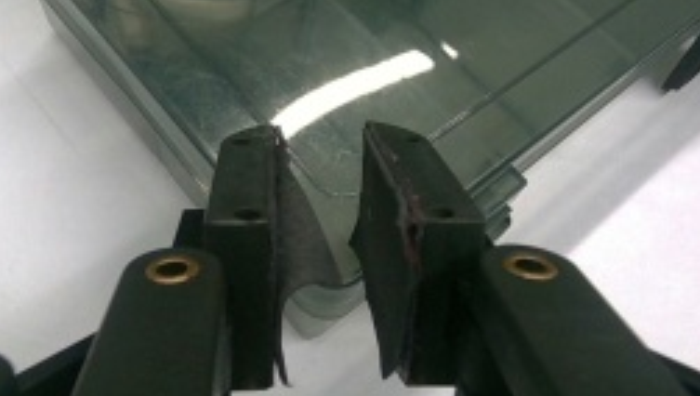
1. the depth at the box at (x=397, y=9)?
Around 15.1 cm
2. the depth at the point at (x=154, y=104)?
Around 12.7 cm
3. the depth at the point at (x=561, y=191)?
Around 18.4 cm
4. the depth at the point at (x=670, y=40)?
Around 16.1 cm
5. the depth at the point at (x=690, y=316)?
Around 17.2 cm
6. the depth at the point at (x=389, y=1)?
Around 15.2 cm
